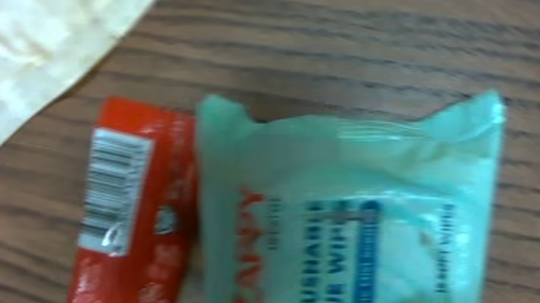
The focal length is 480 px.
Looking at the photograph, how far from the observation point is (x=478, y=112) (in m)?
0.132

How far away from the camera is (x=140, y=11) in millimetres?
141

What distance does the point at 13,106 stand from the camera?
0.136m

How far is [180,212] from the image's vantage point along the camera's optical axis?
0.426 ft

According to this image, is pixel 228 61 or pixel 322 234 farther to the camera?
pixel 228 61

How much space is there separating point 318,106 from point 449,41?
0.042 m

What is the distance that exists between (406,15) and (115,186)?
0.095 m

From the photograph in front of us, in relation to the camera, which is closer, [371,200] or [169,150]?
[371,200]

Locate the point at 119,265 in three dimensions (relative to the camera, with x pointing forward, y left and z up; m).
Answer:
(0.129, 0.040, -0.031)

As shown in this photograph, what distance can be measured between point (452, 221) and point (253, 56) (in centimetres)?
7.1

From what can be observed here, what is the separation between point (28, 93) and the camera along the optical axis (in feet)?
0.444

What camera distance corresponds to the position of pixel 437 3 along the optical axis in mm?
138

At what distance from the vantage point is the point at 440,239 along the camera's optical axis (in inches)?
4.30

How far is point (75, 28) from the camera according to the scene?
137 mm

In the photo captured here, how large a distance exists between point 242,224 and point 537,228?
8.6 cm

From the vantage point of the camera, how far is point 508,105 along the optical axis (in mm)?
136

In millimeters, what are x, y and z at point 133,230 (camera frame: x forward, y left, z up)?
(129, 37, -21)

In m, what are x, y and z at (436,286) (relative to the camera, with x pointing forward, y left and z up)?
(0.110, -0.039, -0.032)

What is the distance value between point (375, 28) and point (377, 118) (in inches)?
1.03

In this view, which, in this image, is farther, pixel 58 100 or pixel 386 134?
pixel 58 100

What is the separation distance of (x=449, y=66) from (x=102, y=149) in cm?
10.1
